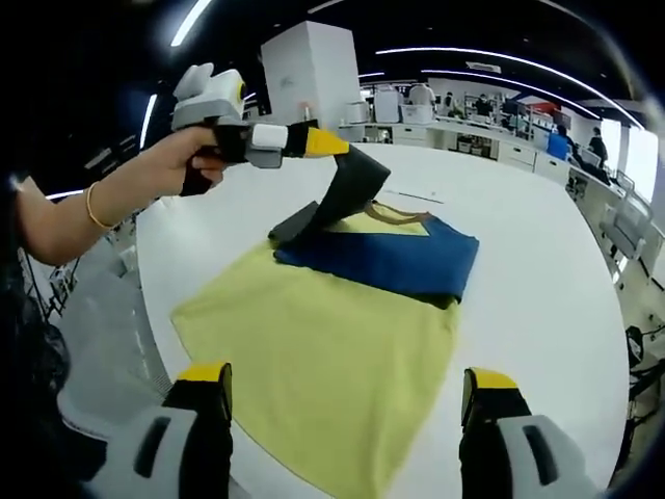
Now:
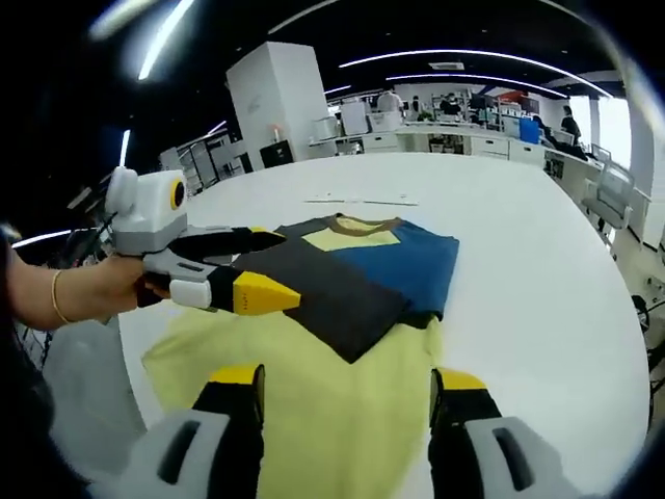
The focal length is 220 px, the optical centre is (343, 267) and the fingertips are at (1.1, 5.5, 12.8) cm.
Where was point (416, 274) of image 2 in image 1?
[441, 264]
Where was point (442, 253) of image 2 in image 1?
[464, 249]
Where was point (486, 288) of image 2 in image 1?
[498, 285]
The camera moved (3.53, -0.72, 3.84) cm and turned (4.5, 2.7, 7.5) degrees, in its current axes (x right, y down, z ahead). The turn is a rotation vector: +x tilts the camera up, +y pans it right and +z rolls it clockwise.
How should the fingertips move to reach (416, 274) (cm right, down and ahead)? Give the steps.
Match in image 1: (441, 264)
Lens distortion: too large to triangulate
Depth: about 25.4 cm
Right of the camera: about 8.7 cm
Down from the camera: about 0.9 cm
Offset = (right, down, depth) - fingertips = (8.7, 0.9, 25.4) - (1.1, 5.5, 12.8) = (7.6, -4.6, 12.6) cm
Between the fingers? no
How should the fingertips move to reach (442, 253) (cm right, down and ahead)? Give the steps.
Match in image 1: (464, 249)
Lens distortion: too large to triangulate
Depth: about 27.7 cm
Right of the camera: about 13.4 cm
Down from the camera: about -1.9 cm
Offset = (right, down, depth) - fingertips = (13.4, -1.9, 27.7) - (1.1, 5.5, 12.8) = (12.3, -7.4, 14.9) cm
Between the fingers? no
